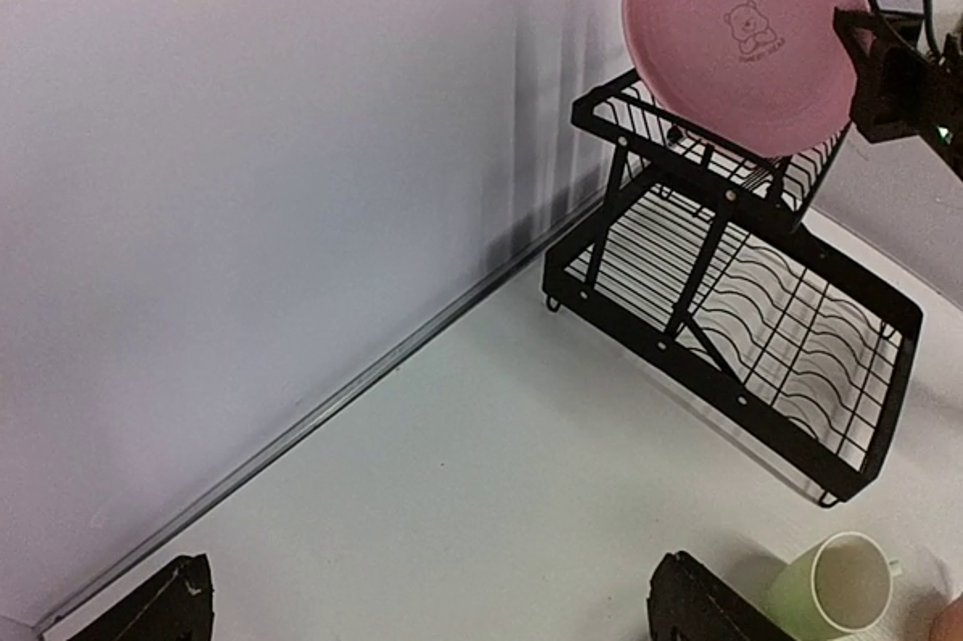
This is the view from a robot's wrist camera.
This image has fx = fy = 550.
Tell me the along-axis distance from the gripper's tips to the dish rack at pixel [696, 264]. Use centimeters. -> Only counting the approach direction, the dish rack at pixel [696, 264] is forward of the fingertip plane by 32.8 cm.
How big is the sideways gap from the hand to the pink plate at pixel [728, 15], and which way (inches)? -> The lateral offset of the pink plate at pixel [728, 15] from the gripper fingertips is 8.6 in right.
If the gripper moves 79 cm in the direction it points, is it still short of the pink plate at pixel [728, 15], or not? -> Nope
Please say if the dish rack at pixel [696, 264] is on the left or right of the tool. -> In the photo, the dish rack at pixel [696, 264] is found to the right of the gripper.
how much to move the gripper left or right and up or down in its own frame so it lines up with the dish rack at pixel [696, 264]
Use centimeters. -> In the gripper's own frame, pointing the fingers straight at the dish rack at pixel [696, 264] calls for a shift of 21.5 cm right and 5.2 cm down.
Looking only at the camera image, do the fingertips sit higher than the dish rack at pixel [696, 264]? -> Nope.
